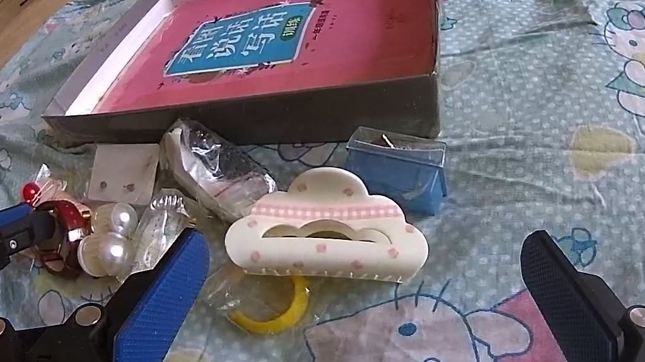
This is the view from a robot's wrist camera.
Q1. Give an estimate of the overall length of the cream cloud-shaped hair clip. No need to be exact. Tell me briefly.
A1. Probably 7 cm.

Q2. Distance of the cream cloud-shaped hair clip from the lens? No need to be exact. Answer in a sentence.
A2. It's roughly 14 cm from the lens.

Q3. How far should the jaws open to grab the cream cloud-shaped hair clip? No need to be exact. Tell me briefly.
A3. The cream cloud-shaped hair clip: about 4 cm.

